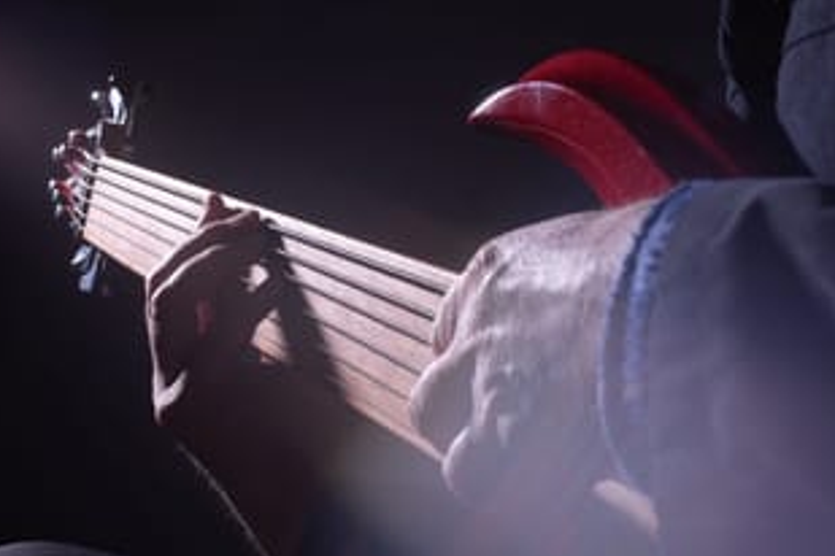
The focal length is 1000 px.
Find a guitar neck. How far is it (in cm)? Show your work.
Location: (320, 287)
Edge pixels: (66, 165), (428, 360)
Span in the image = √((428 - 66)² + (360 - 165)²) = 411 px
Real span ≈ 28.0 cm
Distance from the camera = focal length × real span / span in the image = 1000 × 28.0 / 411 = 68.1 cm
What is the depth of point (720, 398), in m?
0.343
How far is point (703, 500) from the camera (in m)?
0.350
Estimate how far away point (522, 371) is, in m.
0.417
